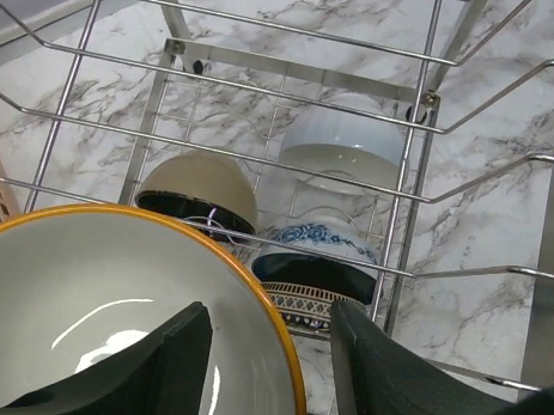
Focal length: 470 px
sideways offset the white bowl at (x=58, y=287) vs gripper
Tell me briefly.
Best guess: 6.4 cm left.

